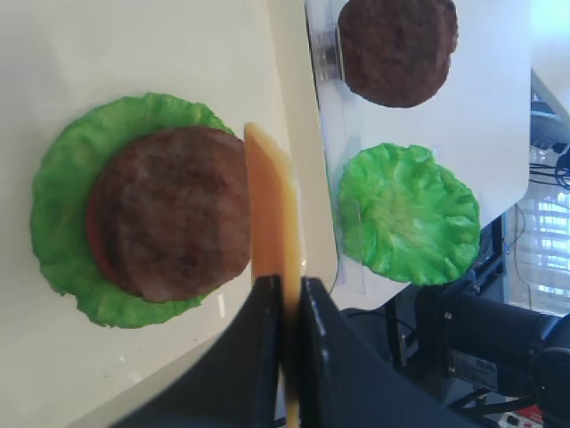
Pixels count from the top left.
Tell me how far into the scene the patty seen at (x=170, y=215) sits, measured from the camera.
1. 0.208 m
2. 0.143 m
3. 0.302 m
1

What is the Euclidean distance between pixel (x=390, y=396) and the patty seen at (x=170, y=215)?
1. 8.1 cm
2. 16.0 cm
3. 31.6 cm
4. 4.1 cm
2

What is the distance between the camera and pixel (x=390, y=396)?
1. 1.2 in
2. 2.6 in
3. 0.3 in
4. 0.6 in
2

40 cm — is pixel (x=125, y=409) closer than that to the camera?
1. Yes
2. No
1

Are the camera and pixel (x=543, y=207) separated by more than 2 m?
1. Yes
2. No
1

